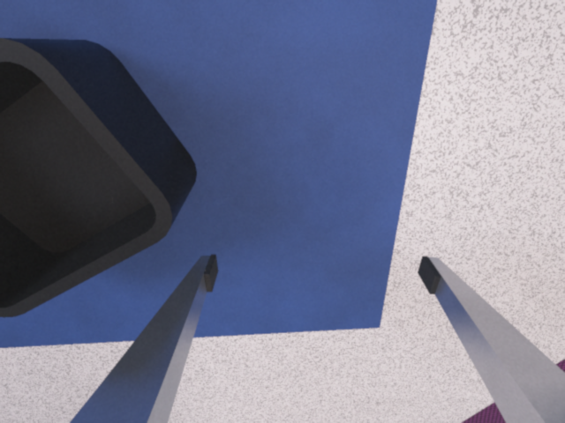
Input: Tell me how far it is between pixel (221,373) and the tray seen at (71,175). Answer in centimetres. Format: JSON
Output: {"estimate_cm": 18.7}
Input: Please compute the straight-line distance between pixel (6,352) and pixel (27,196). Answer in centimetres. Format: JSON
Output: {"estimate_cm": 15.0}
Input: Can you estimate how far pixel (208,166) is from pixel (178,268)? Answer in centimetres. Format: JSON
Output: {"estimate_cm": 7.4}
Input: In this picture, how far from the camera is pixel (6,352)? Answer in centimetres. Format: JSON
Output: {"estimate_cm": 22.7}
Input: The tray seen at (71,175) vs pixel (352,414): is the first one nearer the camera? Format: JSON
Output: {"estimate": true}
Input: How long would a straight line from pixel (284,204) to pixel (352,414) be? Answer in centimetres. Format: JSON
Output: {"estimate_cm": 23.7}
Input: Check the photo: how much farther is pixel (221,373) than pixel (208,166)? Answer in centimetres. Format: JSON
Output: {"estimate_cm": 8.8}
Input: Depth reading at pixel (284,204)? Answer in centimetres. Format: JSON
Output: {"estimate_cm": 17.3}
